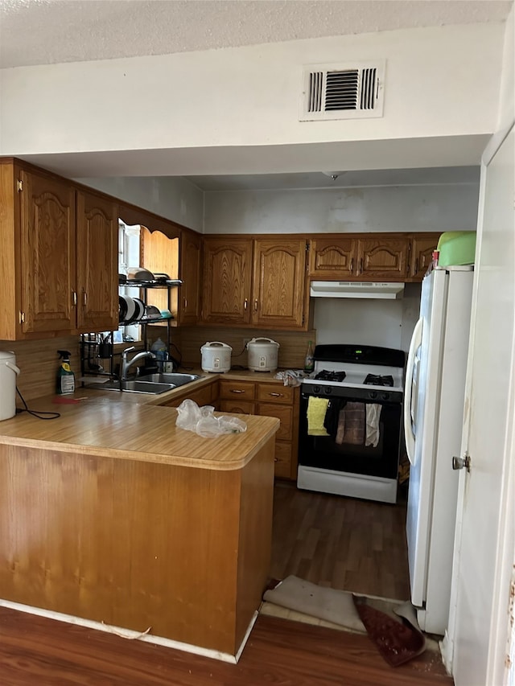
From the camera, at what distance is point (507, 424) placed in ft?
3.75

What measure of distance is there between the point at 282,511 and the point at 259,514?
1311 millimetres

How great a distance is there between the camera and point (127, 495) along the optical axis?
6.13ft

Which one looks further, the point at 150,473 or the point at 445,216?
the point at 445,216

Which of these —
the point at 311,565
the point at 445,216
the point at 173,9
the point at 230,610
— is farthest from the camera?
the point at 445,216

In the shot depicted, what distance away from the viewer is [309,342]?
164 inches

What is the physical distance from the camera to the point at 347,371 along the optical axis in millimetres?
3967

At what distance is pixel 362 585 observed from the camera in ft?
7.83

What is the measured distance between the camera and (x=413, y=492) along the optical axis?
2320mm

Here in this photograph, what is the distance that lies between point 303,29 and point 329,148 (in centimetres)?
39

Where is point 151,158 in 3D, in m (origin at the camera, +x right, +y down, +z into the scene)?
(-0.45, -0.79, 1.92)

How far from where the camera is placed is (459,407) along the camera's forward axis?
1936 mm

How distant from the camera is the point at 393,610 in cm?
217

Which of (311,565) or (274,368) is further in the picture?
(274,368)

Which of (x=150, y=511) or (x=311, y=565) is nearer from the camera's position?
(x=150, y=511)

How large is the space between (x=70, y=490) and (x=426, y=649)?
168 cm

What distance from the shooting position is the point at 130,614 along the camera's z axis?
192 centimetres

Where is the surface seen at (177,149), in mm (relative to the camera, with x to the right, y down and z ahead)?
(-315, -764, 1771)

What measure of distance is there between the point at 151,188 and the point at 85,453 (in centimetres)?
204

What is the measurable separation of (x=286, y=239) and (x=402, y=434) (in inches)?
74.2

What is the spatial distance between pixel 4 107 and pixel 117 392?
1.64m

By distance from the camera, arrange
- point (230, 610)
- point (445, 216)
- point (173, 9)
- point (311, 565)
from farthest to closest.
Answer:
point (445, 216), point (311, 565), point (230, 610), point (173, 9)

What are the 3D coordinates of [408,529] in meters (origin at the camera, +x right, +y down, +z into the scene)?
(0.85, 1.06, 2.55)
